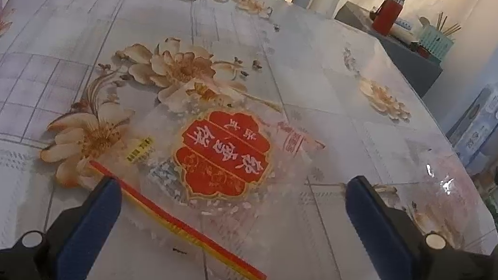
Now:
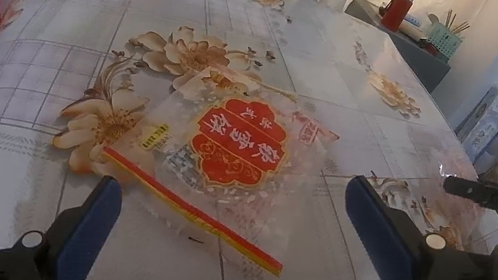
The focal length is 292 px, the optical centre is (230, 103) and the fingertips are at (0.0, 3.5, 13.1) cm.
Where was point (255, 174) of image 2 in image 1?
[238, 185]
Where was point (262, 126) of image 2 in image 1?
[246, 137]
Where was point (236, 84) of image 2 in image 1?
[220, 96]
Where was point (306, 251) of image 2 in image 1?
[291, 260]
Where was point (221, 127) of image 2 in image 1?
[205, 139]
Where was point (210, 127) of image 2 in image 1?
[194, 140]
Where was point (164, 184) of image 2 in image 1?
[149, 197]
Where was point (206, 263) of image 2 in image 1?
[191, 274]
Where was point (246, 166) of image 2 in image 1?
[229, 178]
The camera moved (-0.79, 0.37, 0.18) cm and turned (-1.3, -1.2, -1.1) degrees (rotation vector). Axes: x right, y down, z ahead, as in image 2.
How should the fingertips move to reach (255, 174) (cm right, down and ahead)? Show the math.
Match in image 1: (238, 185)
Lens distortion: small
Without the rotation = (238, 185) rotated by (1.3, 1.2, 1.1) degrees = (243, 178)
Shift in x = 243 - 255 = -12 px
Pixels from centre = 243 - 230 = 13 px
Depth = (focal length * move right - pixels from centre * move ahead) / shift = (292 * (-0.79) - 13 * 0.18) / (-12) = (-230.68 - 2.34) / (-12) = -233.02 / (-12) = 19.4 cm
Right of the camera = (x - centre x) * depth / focal length = (255 - 230) * 19.4 / 292 = 1.7 cm
Down from the camera = (y - centre y) * depth / focal length = (174 - 103) * 19.4 / 292 = 4.7 cm
Offset = (right, down, depth) - fingertips = (1.7, 4.7, 19.4) - (0.0, 3.5, 13.1) = (1.7, 1.2, 6.3) cm
Would closing now pinch that exact spot? no
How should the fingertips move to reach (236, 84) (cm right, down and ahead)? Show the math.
Match in image 1: (220, 96)
Lens distortion: too large to triangulate
Depth: about 25.3 cm
Right of the camera = (x - centre x) * depth / focal length = (236 - 230) * 25.3 / 292 = 0.5 cm
Down from the camera = (y - centre y) * depth / focal length = (84 - 103) * 25.3 / 292 = -1.6 cm
Offset = (right, down, depth) - fingertips = (0.5, -1.6, 25.3) - (0.0, 3.5, 13.1) = (0.5, -5.1, 12.2) cm
Would closing now pinch that exact spot? no
